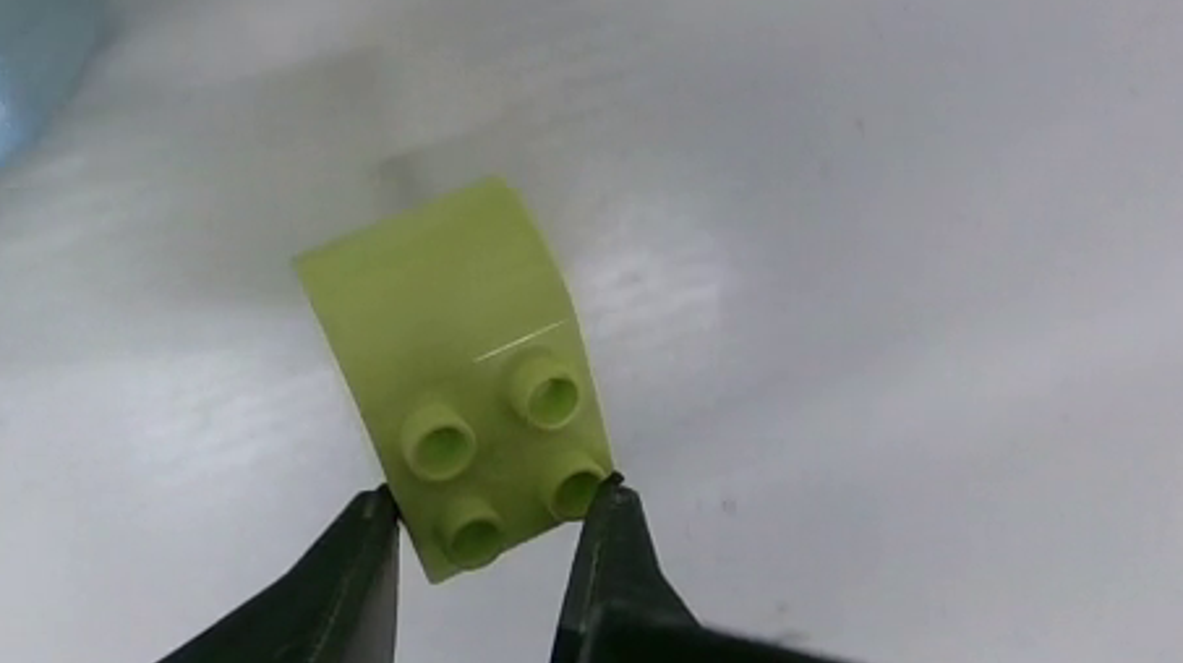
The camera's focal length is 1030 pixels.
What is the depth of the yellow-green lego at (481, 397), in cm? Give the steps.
Physical size ≈ 4.9 cm
Edge pixels: (404, 215), (539, 532)
Size in the image = √((539 − 404)² + (532 − 215)²) = 345 px
Depth = focal length × physical size / size in the image = 1030 × 4.9 / 345 = 14.6 cm
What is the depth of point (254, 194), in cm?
16.5
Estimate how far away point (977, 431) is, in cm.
21.9
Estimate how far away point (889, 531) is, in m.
0.227
